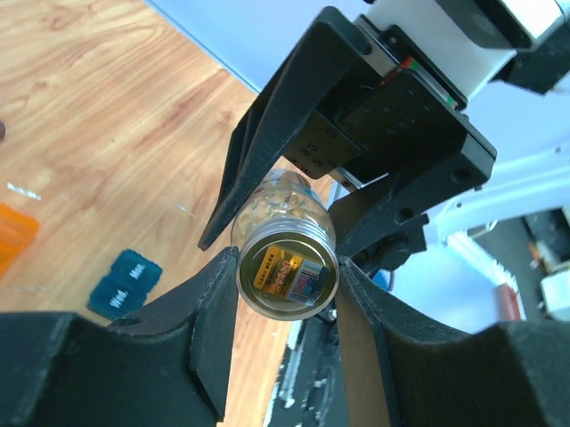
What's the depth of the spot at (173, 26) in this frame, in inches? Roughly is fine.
approximately 22 inches
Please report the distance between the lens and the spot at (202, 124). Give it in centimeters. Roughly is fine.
approximately 48 centimeters
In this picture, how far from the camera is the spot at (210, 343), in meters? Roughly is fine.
approximately 0.09 meters
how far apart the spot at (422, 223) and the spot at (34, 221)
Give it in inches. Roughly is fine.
approximately 14 inches
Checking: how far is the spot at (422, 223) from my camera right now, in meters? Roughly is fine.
approximately 0.37 meters
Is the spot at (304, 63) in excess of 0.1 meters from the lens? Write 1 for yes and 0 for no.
1
